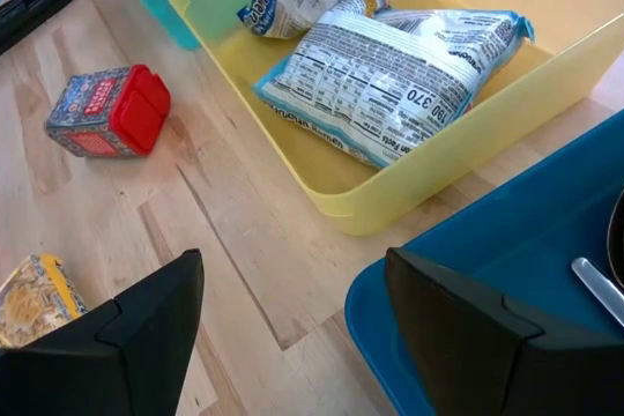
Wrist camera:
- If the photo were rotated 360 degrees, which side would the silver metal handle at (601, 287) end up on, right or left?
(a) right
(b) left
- a
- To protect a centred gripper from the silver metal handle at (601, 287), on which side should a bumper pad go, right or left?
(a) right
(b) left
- a
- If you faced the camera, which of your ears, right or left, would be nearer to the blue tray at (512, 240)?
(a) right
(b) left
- b
